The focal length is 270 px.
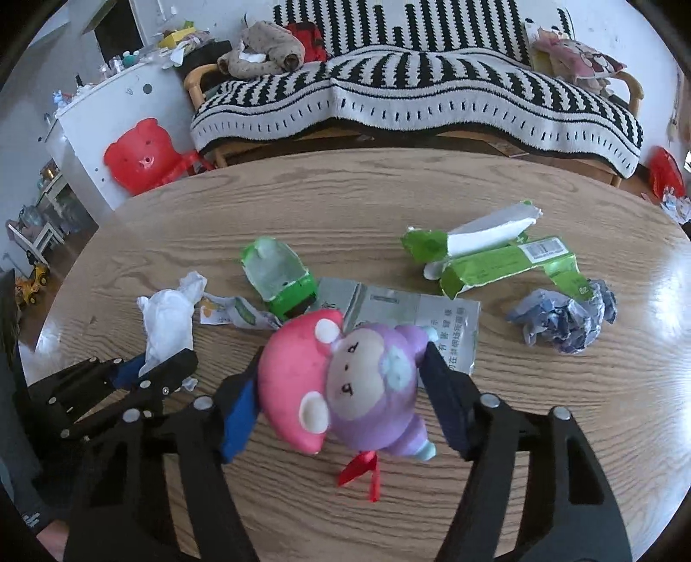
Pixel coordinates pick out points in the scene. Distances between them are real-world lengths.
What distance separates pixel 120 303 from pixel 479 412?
1.125 feet

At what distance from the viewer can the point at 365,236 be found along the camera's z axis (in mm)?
207

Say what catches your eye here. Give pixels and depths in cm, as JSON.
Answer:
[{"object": "torn carton", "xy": [488, 255], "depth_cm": 13.4}, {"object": "paper ball", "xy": [566, 320], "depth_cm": 10.5}, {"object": "plush", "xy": [346, 385], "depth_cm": 8.8}]

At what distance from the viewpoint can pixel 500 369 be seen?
129mm

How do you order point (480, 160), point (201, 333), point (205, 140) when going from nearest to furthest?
point (201, 333)
point (480, 160)
point (205, 140)

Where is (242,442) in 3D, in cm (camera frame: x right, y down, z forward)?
(-3.5, 5.4, 7.3)

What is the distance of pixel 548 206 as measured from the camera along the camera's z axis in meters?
0.195

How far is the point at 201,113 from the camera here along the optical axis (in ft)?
2.400

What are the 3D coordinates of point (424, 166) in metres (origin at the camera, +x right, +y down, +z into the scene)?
(0.083, -0.124, 0.254)

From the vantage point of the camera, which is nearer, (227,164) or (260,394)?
(260,394)

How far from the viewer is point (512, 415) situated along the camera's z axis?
63mm

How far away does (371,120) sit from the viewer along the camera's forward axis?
0.644 m

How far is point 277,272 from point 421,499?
15.9 cm

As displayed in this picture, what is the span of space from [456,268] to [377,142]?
0.700 m

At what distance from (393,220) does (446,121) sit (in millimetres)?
593

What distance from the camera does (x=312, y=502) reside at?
104 mm

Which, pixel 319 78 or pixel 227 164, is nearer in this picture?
pixel 319 78

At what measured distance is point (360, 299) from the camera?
15.9 centimetres
